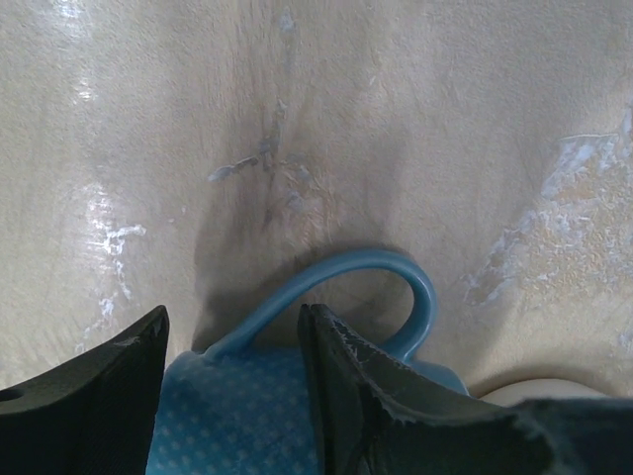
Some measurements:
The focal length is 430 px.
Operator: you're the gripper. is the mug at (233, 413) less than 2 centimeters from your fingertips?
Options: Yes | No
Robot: No
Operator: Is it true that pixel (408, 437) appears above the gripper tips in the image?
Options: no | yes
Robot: no
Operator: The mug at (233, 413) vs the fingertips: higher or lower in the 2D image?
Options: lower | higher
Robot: lower
